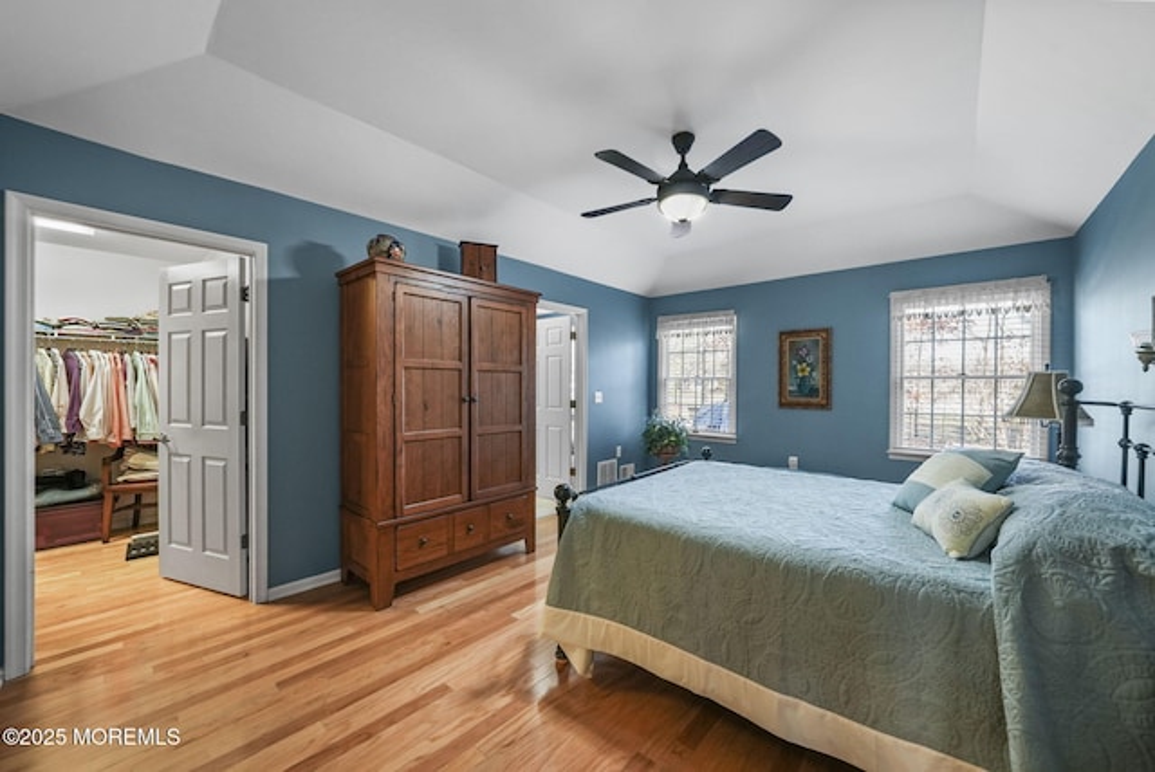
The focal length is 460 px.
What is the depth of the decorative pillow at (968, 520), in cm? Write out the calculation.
Edge pixels: (1007, 496), (949, 557)
Real span ≈ 28.2 cm
Apparent span = sqrt((1007 - 949)^2 + (557 - 496)^2) = 84 px
Distance from the camera = focal length * real span / apparent span = 460 * 28.2 / 84 = 154.4 cm
